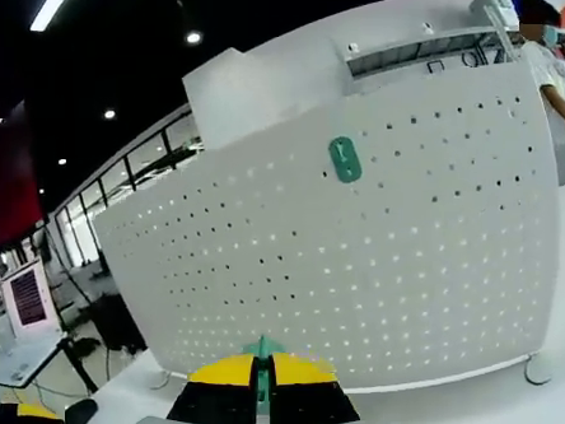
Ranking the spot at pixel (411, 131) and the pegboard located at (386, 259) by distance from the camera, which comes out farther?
the pegboard located at (386, 259)
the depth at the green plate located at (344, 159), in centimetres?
roughly 25.8 centimetres
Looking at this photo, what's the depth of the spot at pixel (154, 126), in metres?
roughly 3.803 metres
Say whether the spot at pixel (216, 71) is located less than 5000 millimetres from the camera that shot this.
yes
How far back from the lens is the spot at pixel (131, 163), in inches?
roughly 162.3 inches
